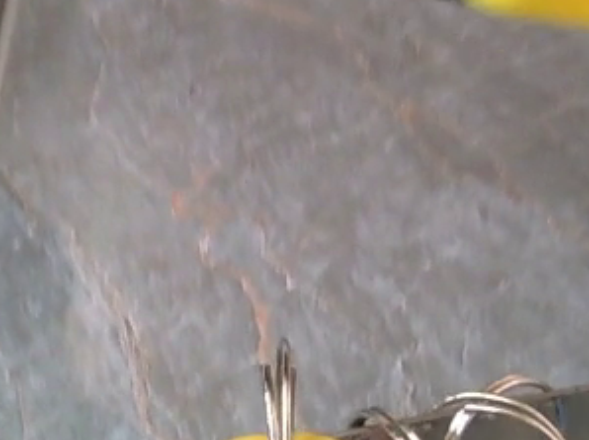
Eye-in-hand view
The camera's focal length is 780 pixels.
Q: Find the distance between the spot at (331,411) and the camera. (Unit: mm) Just the number.
A: 236
Q: Estimate depth: the spot at (348,81). (Unit: mm) Just the number.
A: 346
Q: Distance from camera to the spot at (487,101): does it exceed 220 mm?
A: Yep.
Q: Please report the distance between the lens and the spot at (443,241). (Unit: mm) Just the number.
A: 272
Q: the depth at the spot at (87,364) in mm? Just the number.
A: 265
Q: What's the depth of the spot at (475,223) in this frame in mm? Just the number.
A: 276
Q: For the log: distance between the spot at (487,101) and the spot at (331,411) in mm? Just the number.
A: 152
